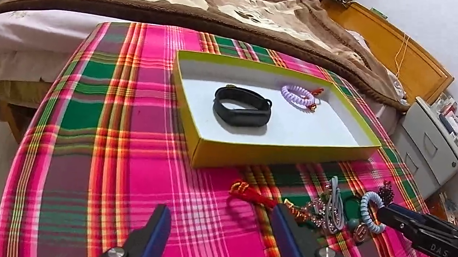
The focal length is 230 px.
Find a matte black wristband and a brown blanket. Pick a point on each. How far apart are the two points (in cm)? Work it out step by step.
Matte black wristband: pixel (259, 116), depth ≈ 23.3 cm
Brown blanket: pixel (289, 23), depth ≈ 112.4 cm
Gap in the image plane ≈ 79.8 cm
Depth gap = 112.4 - 23.3 = 89.1 cm
Total distance = sqrt(gap in the image plane^2 + depth gap^2) = sqrt(79.8^2 + 89.1^2) = 119.6 cm
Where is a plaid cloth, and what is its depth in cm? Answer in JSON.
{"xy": [101, 154], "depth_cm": 16.3}
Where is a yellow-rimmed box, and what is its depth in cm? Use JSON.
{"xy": [334, 132], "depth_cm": 30.6}
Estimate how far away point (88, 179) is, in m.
0.146
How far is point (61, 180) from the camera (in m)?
0.136
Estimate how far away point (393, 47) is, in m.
1.096
